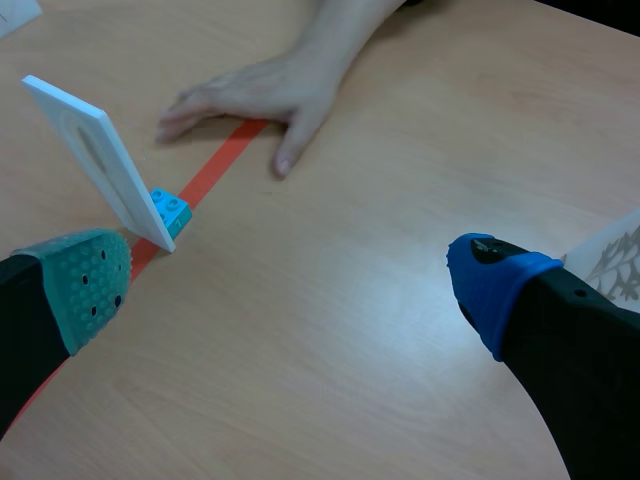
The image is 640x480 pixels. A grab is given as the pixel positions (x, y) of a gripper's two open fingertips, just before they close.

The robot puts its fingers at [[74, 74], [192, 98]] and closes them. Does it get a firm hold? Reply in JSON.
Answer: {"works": false, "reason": "misses"}

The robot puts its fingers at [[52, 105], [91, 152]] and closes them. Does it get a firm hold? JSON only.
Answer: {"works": false, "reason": "finger_hits_object"}

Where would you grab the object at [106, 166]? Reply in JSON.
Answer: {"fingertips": [[25, 126], [154, 152]]}

